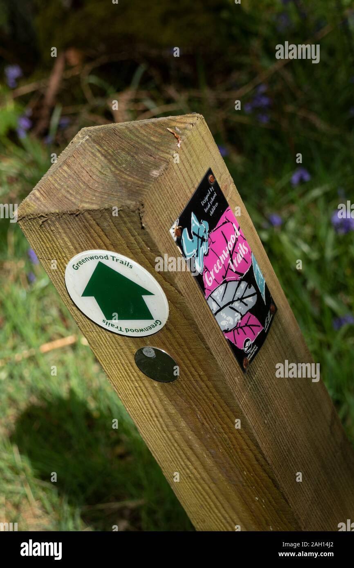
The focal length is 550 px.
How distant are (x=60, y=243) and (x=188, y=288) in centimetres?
24

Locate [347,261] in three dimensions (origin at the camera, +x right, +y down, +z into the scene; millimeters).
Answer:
(748, -99, 2416)

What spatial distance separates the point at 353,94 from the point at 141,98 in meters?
1.32

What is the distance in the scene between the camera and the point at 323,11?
3.55m

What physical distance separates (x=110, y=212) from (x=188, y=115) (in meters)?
0.30

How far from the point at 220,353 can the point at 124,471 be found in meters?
1.29

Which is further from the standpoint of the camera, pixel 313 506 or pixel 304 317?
pixel 304 317

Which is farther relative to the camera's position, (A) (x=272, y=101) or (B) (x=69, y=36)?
(B) (x=69, y=36)

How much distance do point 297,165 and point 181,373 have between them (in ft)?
7.55

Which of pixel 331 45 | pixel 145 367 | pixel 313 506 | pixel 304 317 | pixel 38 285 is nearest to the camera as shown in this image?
pixel 145 367

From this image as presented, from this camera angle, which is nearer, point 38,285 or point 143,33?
point 38,285

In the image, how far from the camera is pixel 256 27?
3.55m

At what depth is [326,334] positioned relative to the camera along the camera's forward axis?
2312 mm

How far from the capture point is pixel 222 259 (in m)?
1.01

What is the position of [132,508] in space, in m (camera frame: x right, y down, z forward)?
(-0.17, 0.86, 2.11)

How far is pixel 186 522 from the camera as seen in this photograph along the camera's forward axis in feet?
6.33

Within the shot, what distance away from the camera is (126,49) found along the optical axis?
384 centimetres

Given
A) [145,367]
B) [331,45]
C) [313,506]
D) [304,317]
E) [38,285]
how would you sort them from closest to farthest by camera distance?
1. [145,367]
2. [313,506]
3. [304,317]
4. [38,285]
5. [331,45]

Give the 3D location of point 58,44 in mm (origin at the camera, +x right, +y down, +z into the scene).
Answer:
(-864, -1747, 4023)

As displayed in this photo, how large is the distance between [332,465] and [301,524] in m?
0.21

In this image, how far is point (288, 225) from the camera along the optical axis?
263 centimetres

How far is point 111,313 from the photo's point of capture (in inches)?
39.9

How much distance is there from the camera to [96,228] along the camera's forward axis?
3.02ft
